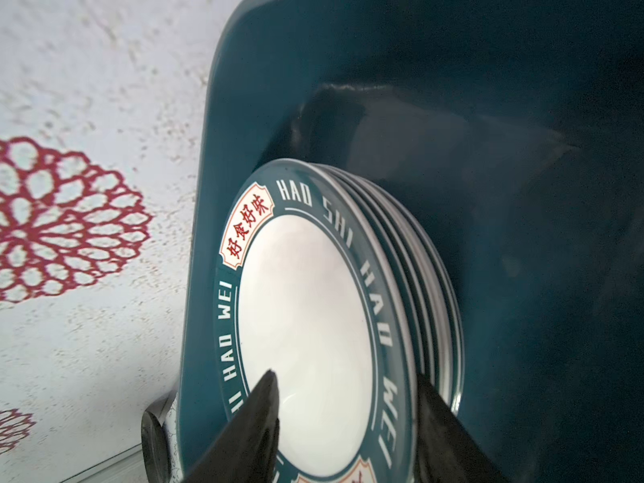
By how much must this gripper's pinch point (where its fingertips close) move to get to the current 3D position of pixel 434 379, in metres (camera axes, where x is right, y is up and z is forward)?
(0.035, 0.000, 0.003)

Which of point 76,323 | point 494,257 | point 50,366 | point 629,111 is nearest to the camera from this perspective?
point 629,111

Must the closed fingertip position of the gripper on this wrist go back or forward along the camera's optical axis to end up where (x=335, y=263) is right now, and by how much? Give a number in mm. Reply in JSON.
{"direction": "forward", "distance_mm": 34}

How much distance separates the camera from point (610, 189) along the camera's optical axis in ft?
0.301

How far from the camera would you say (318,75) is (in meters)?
0.175

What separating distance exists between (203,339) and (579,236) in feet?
0.861

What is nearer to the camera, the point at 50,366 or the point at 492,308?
the point at 492,308

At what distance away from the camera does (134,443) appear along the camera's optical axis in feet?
2.382

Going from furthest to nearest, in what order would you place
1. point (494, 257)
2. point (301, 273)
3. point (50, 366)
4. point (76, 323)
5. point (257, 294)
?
point (50, 366), point (76, 323), point (257, 294), point (301, 273), point (494, 257)

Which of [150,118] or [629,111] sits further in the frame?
[150,118]

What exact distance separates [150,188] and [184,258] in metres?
0.110

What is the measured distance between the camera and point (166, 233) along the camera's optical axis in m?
0.305

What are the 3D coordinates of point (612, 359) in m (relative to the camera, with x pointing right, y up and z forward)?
(0.112, -0.043, 0.096)

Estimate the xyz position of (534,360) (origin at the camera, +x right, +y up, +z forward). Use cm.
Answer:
(9.6, -5.0, 11.4)

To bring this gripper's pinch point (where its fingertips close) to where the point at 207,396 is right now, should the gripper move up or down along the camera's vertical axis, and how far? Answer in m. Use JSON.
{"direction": "down", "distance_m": 0.088}

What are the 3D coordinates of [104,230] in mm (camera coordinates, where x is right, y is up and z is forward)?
(-200, 10, 269)

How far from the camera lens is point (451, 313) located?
114 mm

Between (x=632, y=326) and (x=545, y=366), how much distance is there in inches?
1.35

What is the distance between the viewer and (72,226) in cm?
25.2

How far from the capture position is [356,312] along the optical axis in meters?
0.119

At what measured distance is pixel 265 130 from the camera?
196 mm

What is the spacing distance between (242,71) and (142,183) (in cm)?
14.7

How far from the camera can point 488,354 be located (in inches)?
5.06

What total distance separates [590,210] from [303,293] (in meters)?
0.134

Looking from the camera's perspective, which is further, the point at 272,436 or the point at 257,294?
the point at 257,294

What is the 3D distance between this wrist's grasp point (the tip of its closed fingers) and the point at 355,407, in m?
0.036

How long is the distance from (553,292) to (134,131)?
28.5cm
